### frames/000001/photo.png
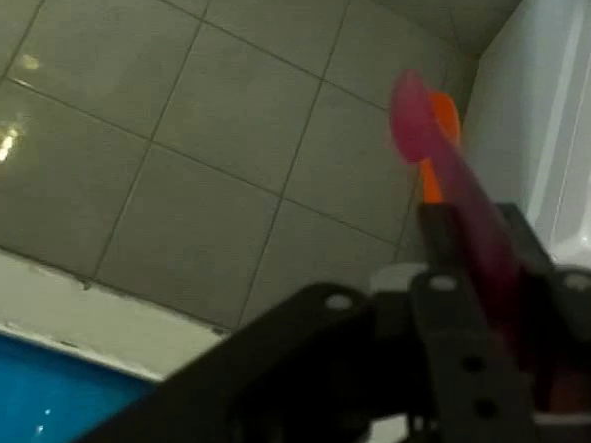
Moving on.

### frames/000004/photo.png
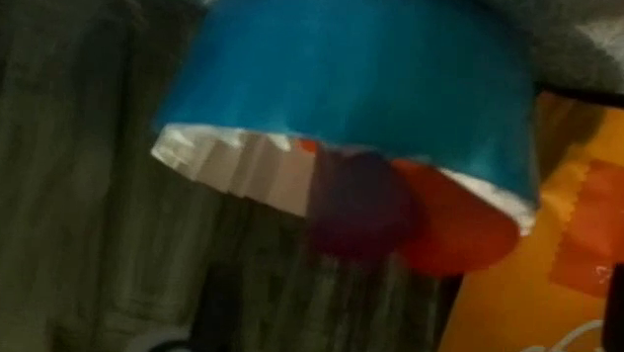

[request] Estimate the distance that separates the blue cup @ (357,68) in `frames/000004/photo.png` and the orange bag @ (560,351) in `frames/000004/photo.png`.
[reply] It comes to 0.140 metres.
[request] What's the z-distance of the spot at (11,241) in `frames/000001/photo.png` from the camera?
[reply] It's about 0.506 metres away.
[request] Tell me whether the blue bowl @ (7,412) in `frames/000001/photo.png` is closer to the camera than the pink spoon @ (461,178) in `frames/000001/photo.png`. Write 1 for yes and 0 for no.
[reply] 0
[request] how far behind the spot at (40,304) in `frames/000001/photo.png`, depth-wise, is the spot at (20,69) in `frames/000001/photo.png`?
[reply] Roughly 0.292 metres.
